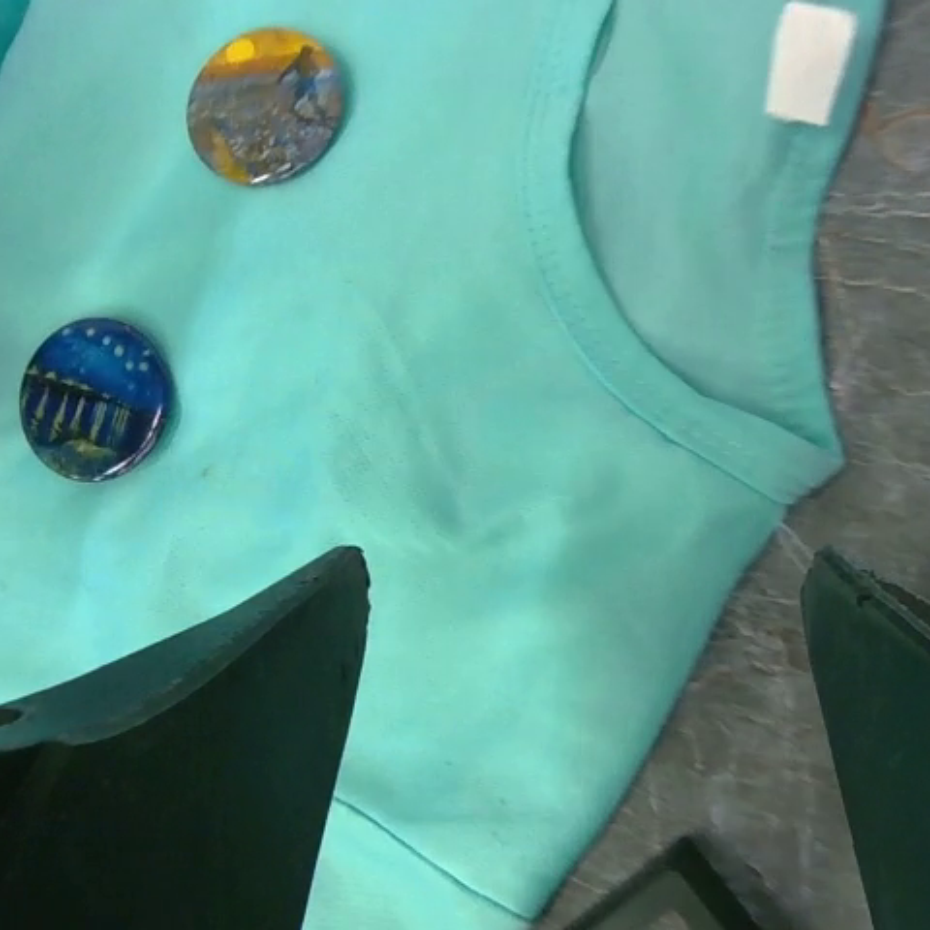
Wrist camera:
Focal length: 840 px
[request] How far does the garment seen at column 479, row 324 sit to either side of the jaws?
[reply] Left 2.7 centimetres.
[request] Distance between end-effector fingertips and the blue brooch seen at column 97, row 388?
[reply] 15.0 centimetres.
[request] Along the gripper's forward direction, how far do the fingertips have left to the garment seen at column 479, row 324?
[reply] 7.8 centimetres.
